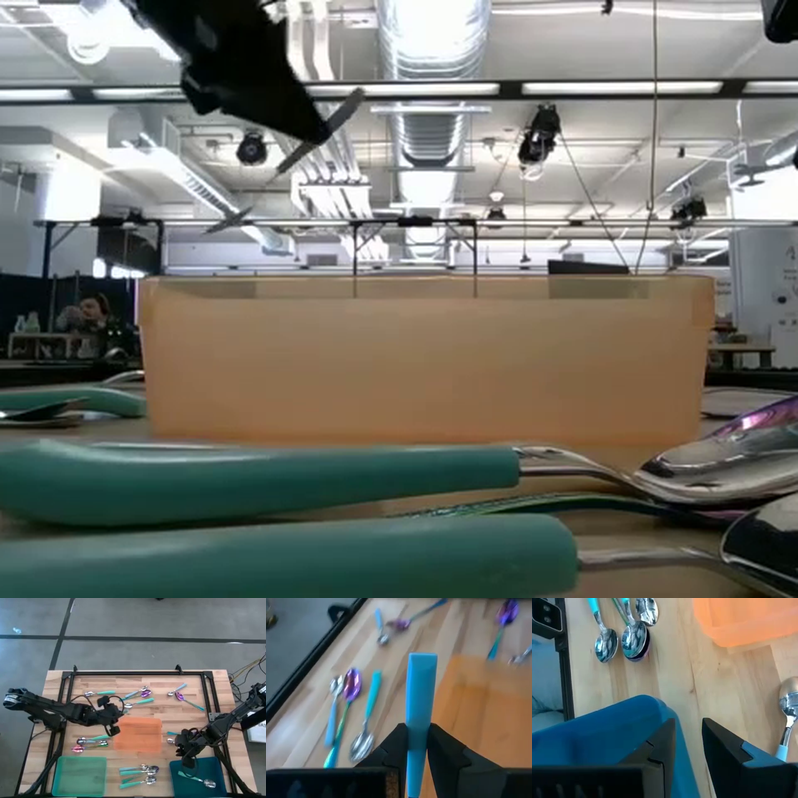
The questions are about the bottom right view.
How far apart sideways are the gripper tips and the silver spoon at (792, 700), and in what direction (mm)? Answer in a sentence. Relative to the jaws, the side-to-side position of the silver spoon at (792, 700) is 104 mm to the right.
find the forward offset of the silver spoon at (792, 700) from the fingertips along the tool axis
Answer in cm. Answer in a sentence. Looking down the gripper's axis, the fingertips are behind the silver spoon at (792, 700) by 6.8 cm.
